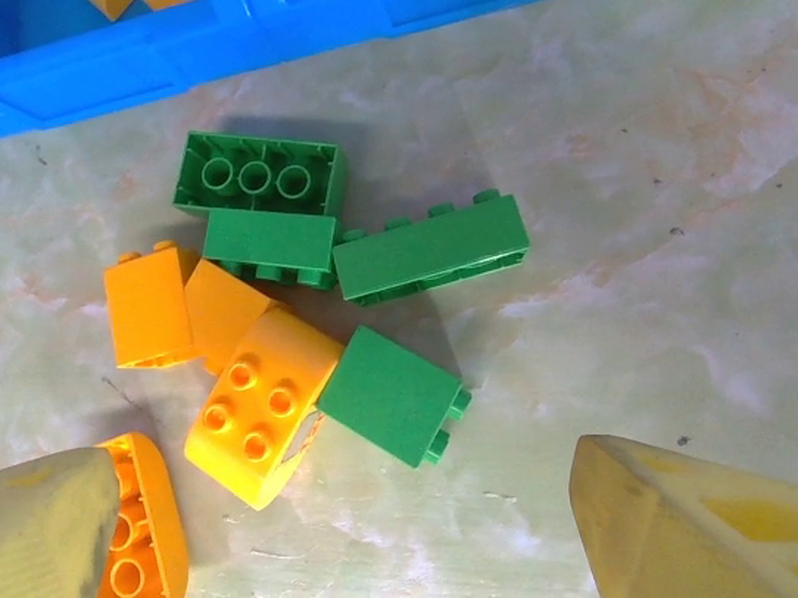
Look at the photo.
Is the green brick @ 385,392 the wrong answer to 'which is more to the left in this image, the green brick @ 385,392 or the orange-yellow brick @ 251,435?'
yes
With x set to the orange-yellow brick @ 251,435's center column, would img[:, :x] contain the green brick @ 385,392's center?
no
